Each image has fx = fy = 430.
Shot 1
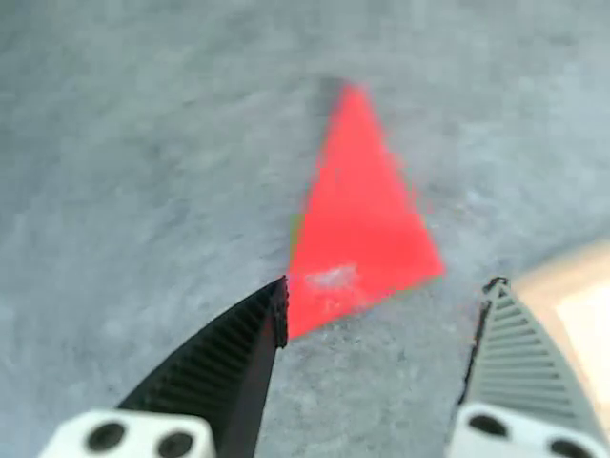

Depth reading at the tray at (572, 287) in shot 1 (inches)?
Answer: About 5.7 inches
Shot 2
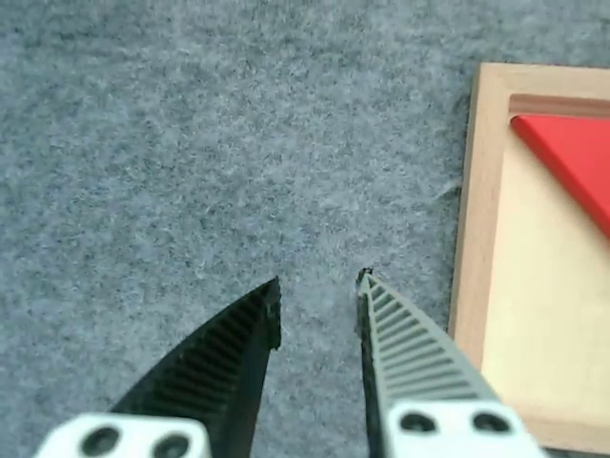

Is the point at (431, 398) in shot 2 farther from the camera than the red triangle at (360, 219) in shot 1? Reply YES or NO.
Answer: NO
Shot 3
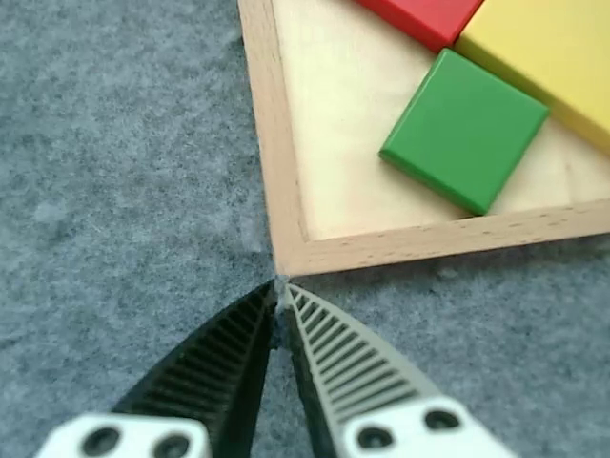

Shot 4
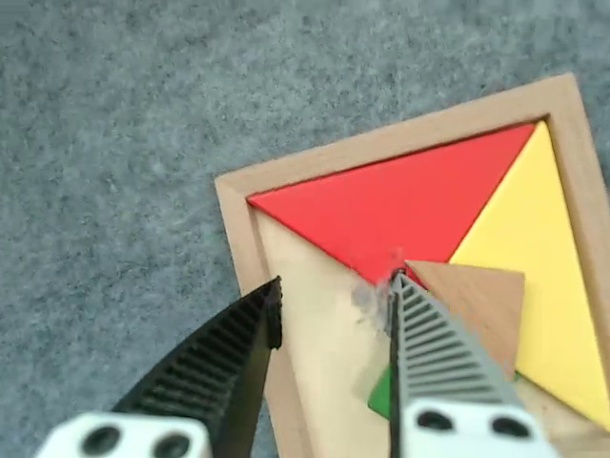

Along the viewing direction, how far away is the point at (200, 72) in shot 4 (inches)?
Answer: About 6.4 inches
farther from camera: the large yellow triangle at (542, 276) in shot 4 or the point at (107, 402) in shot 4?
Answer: The point at (107, 402) in shot 4
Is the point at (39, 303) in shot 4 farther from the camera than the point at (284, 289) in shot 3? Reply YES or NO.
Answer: YES
